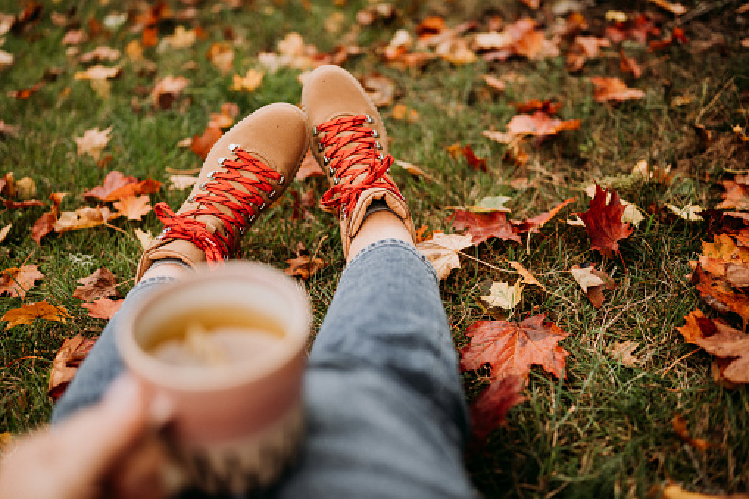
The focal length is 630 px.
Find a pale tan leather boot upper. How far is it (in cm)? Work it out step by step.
Location: (350, 149)
Edges: (324, 66), (414, 239)
Span in the image = sqrt((414 - 324)^2 + (239 - 66)^2) = 195 px
Real span ≈ 23.2 cm
Distance = focal length * real span / span in the image = 630 * 23.2 / 195 = 75.0 cm
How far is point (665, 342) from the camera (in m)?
0.553
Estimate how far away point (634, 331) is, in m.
0.561
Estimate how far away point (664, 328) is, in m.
0.560
